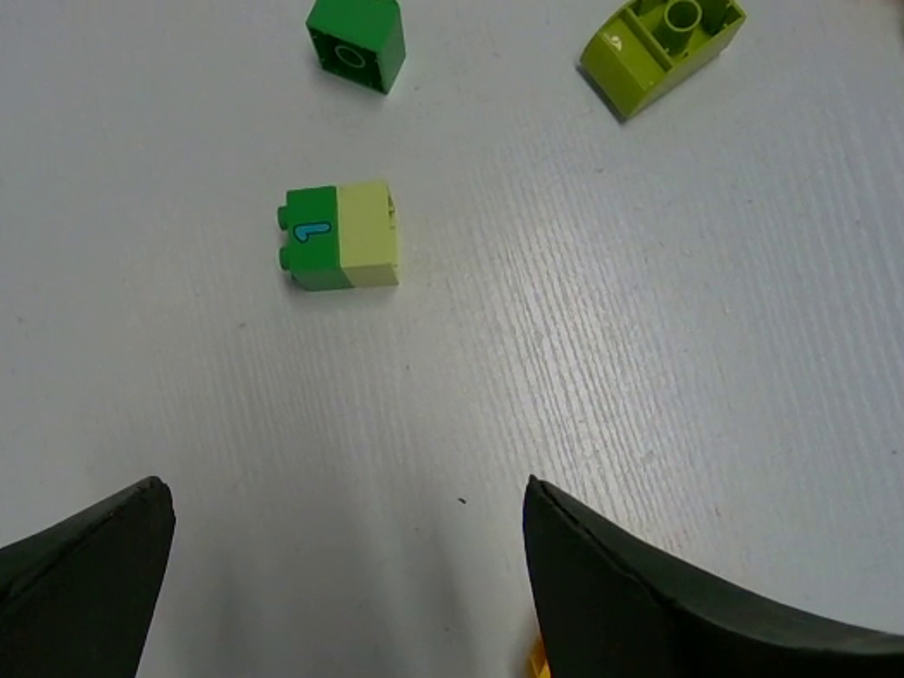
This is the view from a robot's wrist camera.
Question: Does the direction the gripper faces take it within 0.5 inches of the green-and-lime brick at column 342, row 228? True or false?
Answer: false

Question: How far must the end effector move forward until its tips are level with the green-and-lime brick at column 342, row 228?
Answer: 5.2 inches

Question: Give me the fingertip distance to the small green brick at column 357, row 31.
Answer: 7.6 inches

